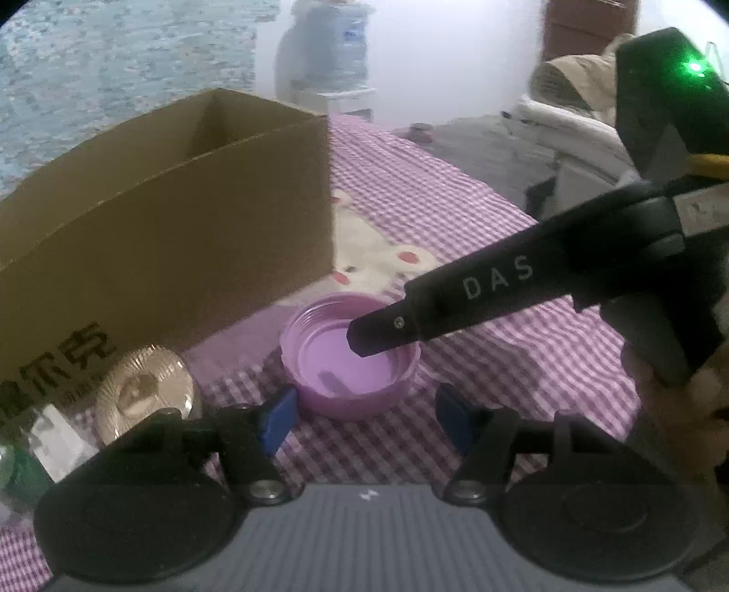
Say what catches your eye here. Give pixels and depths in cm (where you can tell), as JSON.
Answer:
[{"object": "gold-lidded jar", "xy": [146, 391]}, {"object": "purple plastic lid", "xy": [339, 371]}, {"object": "open cardboard box", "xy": [159, 237], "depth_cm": 13.5}]

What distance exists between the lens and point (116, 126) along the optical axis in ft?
0.73

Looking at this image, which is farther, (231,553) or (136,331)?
(136,331)

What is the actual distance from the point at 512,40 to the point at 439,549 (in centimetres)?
289.0

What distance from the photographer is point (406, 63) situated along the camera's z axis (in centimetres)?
151.0

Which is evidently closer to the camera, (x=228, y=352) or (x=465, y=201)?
(x=228, y=352)

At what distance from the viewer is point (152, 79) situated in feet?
2.89

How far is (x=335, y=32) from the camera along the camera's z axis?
39.81 inches

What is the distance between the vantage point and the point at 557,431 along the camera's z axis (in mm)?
78

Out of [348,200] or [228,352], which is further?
[348,200]

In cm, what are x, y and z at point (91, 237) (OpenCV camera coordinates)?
(-11.9, -3.0, 10.9)

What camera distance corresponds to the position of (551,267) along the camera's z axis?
0.10m

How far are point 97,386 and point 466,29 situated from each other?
7.820ft

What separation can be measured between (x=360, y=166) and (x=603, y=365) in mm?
322

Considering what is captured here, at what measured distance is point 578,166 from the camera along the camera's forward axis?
550 millimetres

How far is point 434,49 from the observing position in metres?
1.54

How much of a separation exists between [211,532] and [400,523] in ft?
0.11

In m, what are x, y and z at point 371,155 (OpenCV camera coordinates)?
(0.003, -0.191, 0.403)
